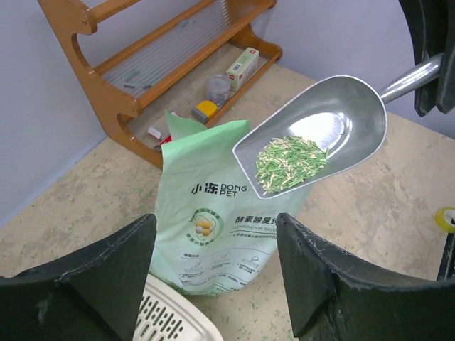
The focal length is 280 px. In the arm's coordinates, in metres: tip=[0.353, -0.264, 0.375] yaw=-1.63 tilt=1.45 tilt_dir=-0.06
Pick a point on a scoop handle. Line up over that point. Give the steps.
Scoop handle: at (424, 72)
Going straight down, the gripper lands at: (225, 316)
Gap right in the picture ≈ 0.182 m
Gap up in the picture ≈ 0.148 m
Picture right, in the arm's axes = (cos(yaw), sin(yaw)) = (cos(-1.63), sin(-1.63)) = (-0.059, -0.998)
Picture up, in the arm's axes = (-sin(yaw), cos(yaw)) = (0.998, -0.059)
Move = gap right × picture right + gap up × picture up = 0.182 × (-0.059, -0.998) + 0.148 × (0.998, -0.059) = (0.137, -0.190) m
Target = tip + move = (0.353, -0.264) + (0.137, -0.190) = (0.490, -0.454) m
Distance to move = √(0.137² + (-0.190)²) = 0.234 m
Lined up before the move (within 0.02 m)? 0.234 ≥ 0.02, so no
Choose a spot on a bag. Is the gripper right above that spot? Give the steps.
Bag: at (215, 241)
Going straight down, the gripper lands at: (225, 316)
Gap right in the picture ≈ -0.011 m
Gap up in the picture ≈ 0.062 m
Picture right, in the arm's axes = (cos(yaw), sin(yaw)) = (cos(-1.63), sin(-1.63)) = (-0.059, -0.998)
Picture up, in the arm's axes = (-sin(yaw), cos(yaw)) = (0.998, -0.059)
Move = gap right × picture right + gap up × picture up = -0.011 × (-0.059, -0.998) + 0.062 × (0.998, -0.059) = (0.063, 0.007) m
Target = tip + move = (0.353, -0.264) + (0.063, 0.007) = (0.416, -0.257) m
Distance to move = √(0.063² + 0.007²) = 0.063 m
Lined up (within 0.02 m)? 0.063 ≥ 0.02, so no
